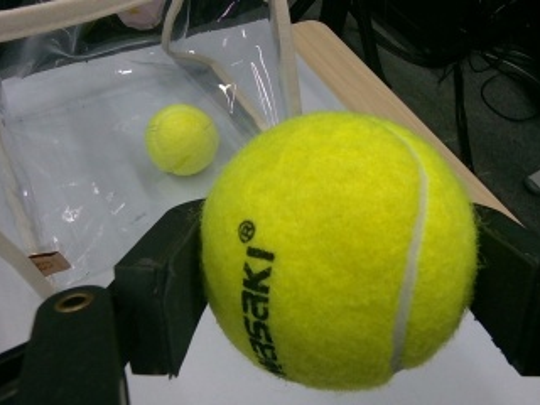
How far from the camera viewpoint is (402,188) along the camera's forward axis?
63 millimetres

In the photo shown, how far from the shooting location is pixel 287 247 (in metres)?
0.07

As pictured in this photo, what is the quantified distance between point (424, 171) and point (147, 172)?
34.3 cm

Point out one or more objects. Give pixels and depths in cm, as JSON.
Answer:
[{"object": "yellow tennis ball", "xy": [340, 253], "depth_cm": 6.3}]

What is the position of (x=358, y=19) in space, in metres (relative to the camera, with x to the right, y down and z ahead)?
(0.339, -0.698, 1.367)

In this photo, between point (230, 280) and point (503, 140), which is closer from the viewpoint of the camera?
point (230, 280)

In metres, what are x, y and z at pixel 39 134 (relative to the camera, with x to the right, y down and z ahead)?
(-0.233, -0.070, 0.392)

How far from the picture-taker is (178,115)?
33.1cm

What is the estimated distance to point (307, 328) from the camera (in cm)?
6.6

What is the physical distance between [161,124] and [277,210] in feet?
0.94

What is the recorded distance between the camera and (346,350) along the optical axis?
2.61 inches

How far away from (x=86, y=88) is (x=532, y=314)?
0.47 meters

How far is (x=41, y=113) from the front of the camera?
40.6 cm

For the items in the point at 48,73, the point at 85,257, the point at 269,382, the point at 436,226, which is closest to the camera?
the point at 436,226

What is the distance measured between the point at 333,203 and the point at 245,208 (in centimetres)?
1.8

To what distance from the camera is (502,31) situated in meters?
1.53

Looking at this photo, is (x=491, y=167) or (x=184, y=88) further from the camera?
(x=491, y=167)

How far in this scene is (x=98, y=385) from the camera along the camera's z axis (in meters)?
0.05
